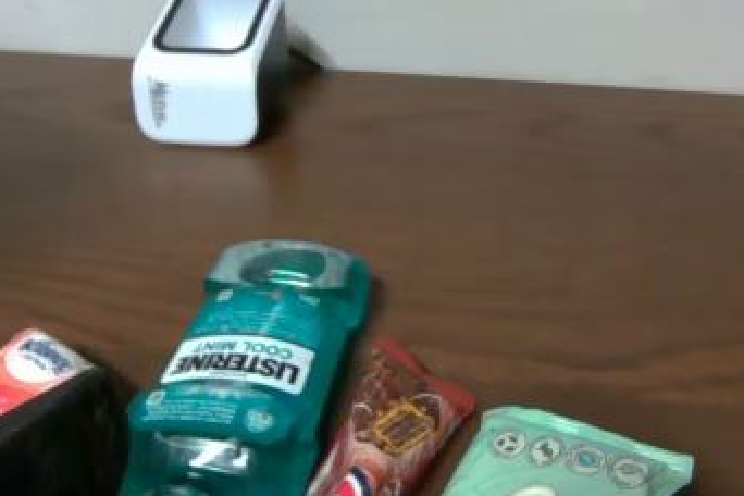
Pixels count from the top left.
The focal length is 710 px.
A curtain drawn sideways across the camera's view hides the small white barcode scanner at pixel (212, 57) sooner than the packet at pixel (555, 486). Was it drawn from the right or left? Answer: left
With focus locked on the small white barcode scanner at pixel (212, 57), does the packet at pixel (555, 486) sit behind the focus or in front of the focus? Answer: in front of the focus
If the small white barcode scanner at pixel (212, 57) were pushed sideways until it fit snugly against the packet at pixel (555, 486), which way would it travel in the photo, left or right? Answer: right
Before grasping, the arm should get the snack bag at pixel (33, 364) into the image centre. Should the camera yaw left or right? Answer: left
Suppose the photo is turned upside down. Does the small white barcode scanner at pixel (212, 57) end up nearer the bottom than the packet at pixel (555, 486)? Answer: yes
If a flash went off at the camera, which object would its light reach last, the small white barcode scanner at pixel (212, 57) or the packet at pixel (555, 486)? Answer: the small white barcode scanner
